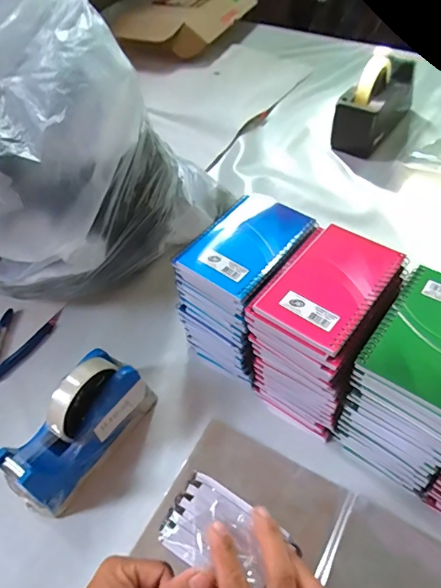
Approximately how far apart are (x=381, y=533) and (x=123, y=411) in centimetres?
28.5

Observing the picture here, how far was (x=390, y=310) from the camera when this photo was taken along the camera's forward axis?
39.0cm

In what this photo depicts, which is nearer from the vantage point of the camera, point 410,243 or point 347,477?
point 347,477

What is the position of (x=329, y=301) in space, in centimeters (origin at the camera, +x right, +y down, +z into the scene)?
(9.6, 0.7, 38.8)

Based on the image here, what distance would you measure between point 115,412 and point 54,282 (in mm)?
167

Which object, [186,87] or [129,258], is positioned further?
[186,87]

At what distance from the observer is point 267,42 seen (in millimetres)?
1061

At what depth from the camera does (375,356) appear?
36.2cm

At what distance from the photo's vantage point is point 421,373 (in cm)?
35.1

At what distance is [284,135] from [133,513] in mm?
683

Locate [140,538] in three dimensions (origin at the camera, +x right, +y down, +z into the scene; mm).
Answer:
(-80, 243, 441)

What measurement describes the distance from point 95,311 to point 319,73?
2.419 feet

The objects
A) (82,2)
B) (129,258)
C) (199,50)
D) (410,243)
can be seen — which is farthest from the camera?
(199,50)

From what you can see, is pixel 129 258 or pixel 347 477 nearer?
pixel 347 477

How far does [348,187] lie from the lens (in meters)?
0.736

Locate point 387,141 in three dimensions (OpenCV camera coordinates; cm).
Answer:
(30.3, -27.5, 80.4)

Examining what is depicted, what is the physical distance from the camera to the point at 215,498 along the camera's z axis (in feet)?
1.097

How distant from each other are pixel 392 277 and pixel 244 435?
9.33 inches

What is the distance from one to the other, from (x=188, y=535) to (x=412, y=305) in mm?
264

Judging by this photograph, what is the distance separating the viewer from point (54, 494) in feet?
1.422

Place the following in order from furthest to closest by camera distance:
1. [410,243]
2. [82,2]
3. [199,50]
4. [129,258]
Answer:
[199,50]
[410,243]
[129,258]
[82,2]

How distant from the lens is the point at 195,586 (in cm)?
29.7

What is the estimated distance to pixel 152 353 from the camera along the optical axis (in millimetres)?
584
